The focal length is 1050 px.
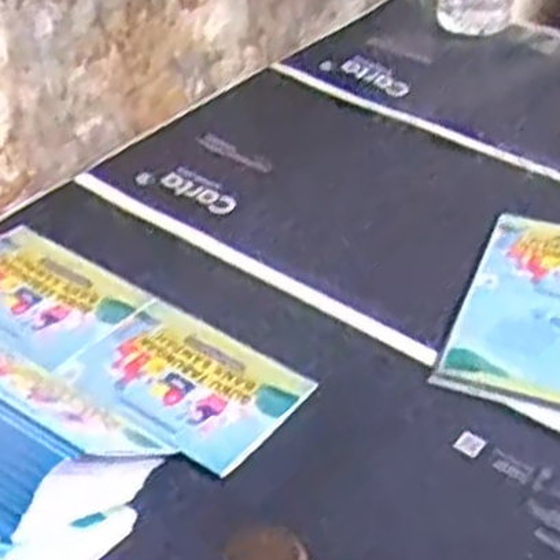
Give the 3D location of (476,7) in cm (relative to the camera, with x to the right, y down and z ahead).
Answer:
(24.0, -33.2, 125.4)

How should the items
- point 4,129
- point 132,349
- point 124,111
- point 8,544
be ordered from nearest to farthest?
point 8,544 → point 132,349 → point 4,129 → point 124,111

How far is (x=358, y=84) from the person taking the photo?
1.138m

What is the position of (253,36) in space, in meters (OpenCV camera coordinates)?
(-0.029, -0.268, 1.139)

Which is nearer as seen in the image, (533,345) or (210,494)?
(210,494)

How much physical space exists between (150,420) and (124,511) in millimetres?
77

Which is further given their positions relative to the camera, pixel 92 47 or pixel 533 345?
pixel 92 47

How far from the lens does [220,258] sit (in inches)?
33.65

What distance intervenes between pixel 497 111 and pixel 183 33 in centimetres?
40.8

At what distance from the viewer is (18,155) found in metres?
0.918

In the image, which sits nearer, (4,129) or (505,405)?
(505,405)

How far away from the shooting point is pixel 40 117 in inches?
36.49

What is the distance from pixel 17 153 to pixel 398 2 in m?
0.559

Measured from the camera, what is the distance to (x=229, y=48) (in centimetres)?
110.5

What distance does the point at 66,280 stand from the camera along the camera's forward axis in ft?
2.732

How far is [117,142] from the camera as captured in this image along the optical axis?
1012mm

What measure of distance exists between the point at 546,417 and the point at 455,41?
0.583 m

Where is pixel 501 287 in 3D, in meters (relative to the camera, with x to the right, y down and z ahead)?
(0.177, 0.006, 0.832)

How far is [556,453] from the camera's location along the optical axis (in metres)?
0.698

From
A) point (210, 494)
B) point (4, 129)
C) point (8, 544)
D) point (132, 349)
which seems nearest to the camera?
point (8, 544)

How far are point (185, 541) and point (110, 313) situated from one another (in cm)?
19.7

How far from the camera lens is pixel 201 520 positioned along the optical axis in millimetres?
683

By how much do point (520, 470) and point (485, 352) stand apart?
0.126 metres
